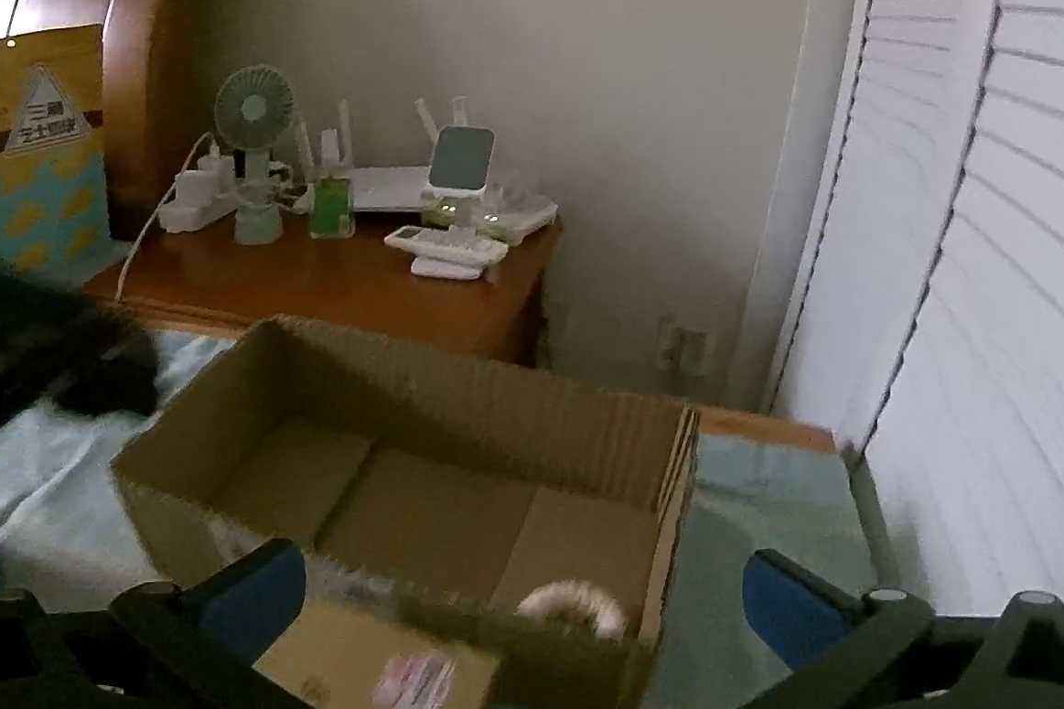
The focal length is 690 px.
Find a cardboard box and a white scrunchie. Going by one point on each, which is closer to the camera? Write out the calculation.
Cardboard box: at (435, 485), depth: about 34.2 cm
White scrunchie: at (567, 596), depth: about 27.1 cm
Comparison: 27.1 < 34.2
Closer to the camera: white scrunchie
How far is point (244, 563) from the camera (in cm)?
11.2
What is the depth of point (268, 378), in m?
0.348
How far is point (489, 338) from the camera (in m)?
0.622
